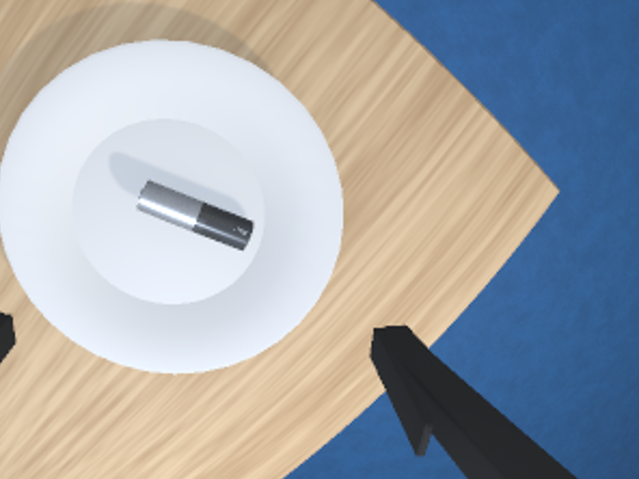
Measured point to point, the surface at 553,219 and the surface at 577,55 are 39.8 cm apart.
When the battery seen at 195,214 and the surface at 361,464 are compared by distance to the camera, the closer is the battery seen at 195,214.
The camera is separated from the plate seen at 195,152 by 26.5 cm.
The surface at 145,387 is at a depth of 32.1 cm.
Of the surface at 184,404 and the surface at 577,55, the one farther from the camera is the surface at 577,55.
Between the plate seen at 195,152 and the battery seen at 195,214, the distance is 3.6 cm.
